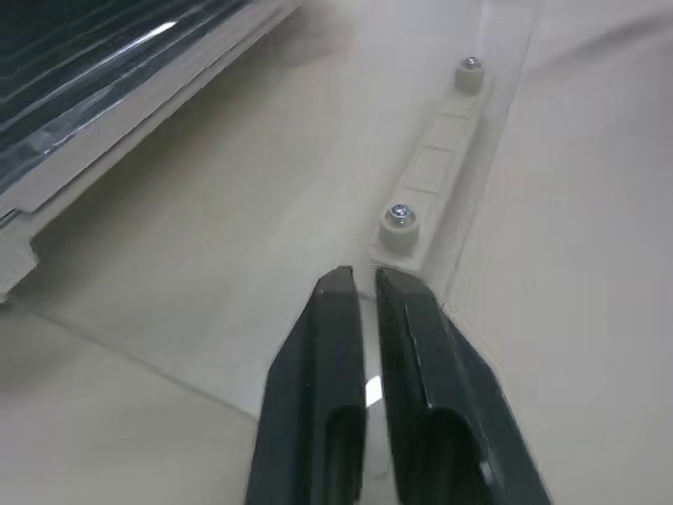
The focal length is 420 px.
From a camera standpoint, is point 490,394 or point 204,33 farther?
point 204,33

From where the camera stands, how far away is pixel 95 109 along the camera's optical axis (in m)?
0.150

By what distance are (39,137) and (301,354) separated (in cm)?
12.1

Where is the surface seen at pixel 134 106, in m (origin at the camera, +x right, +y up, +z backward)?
(-0.079, 0.058, -0.161)

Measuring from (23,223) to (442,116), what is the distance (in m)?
0.160

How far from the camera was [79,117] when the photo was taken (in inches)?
5.72

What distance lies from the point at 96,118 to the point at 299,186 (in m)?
0.078

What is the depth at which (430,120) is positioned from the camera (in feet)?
0.591

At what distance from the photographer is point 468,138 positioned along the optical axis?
168 mm

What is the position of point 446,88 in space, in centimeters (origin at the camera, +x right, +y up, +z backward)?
(5.3, 8.0, -20.0)

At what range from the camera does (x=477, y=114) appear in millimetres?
180

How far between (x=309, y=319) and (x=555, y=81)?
0.207m

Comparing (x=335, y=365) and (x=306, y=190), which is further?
(x=306, y=190)

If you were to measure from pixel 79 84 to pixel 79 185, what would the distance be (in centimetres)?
4.1

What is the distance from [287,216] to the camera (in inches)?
6.34

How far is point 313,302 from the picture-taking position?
78mm

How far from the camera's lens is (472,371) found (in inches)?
2.55

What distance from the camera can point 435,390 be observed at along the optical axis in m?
0.060

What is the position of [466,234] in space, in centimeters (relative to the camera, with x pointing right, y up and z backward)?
(4.5, 0.7, -14.3)
